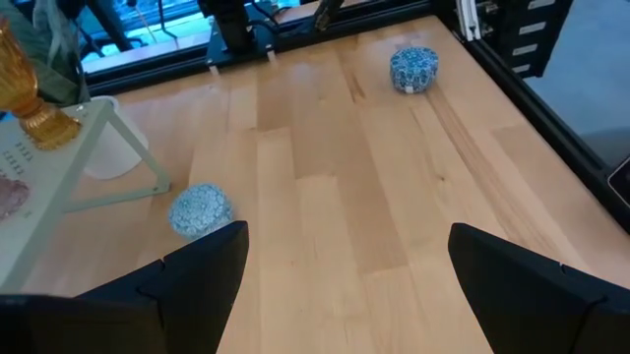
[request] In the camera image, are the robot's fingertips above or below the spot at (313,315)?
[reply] Above.
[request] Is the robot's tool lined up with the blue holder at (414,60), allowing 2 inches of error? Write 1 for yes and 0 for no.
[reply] 0
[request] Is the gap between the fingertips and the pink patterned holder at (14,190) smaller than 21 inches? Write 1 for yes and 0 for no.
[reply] 1
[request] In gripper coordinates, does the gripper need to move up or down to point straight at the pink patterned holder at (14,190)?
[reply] Down.
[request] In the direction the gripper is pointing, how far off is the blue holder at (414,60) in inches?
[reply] 13.8 inches.
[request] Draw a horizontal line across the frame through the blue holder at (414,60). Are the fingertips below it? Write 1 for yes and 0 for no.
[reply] 1.
